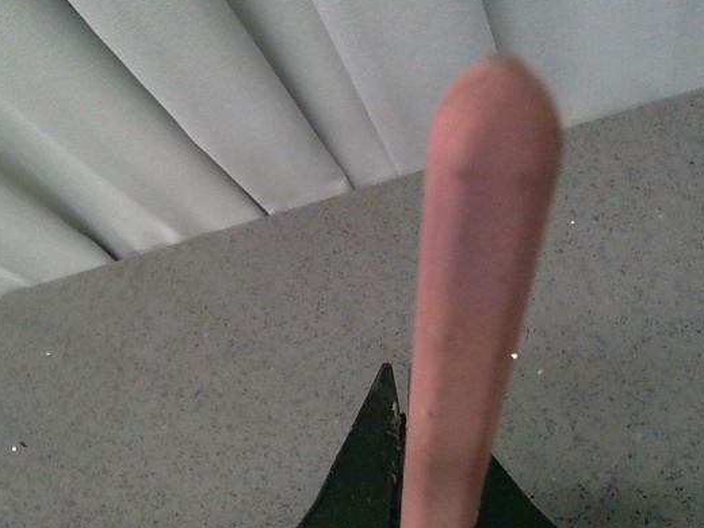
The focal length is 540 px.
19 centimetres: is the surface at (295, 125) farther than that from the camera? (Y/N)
Y.
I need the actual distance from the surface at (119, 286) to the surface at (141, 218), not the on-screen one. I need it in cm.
Roughly 7.3 centimetres.
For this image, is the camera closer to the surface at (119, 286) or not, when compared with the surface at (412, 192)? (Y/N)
N.
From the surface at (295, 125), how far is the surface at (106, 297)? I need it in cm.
Roughly 26.8 centimetres.
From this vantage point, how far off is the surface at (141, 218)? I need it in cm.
Roughly 49.4 centimetres.
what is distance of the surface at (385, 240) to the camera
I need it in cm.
Roughly 41.1 centimetres.
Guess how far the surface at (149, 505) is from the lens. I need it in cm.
Roughly 37.7 centimetres.
